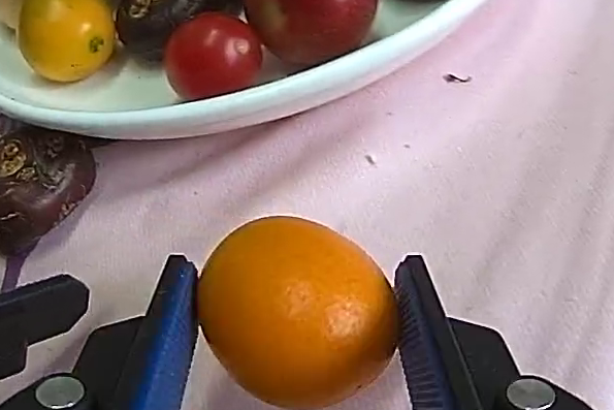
Question: For the white plate located at (141,120) to end up at the round orange fruit located at (296,311), does it shift right or left?
Answer: right

Question: With respect to the small red tomato located at (211,55), what is the relative position of the white plate located at (141,120) along the camera's left/right, up/down and forward/back axes?
Answer: 1.6 cm to the left, 1.9 cm down and 1.9 cm back

Question: To land on the small red tomato located at (211,55), should the round orange fruit located at (296,311) move up or down on screen?
Answer: up

Question: Does the round orange fruit located at (296,311) measure less than 2 cm in width? (Y/N)
Answer: N

Question: Compared with the round orange fruit located at (296,311), is the small red tomato located at (211,55) closer to the camera or farther from it?
Answer: farther

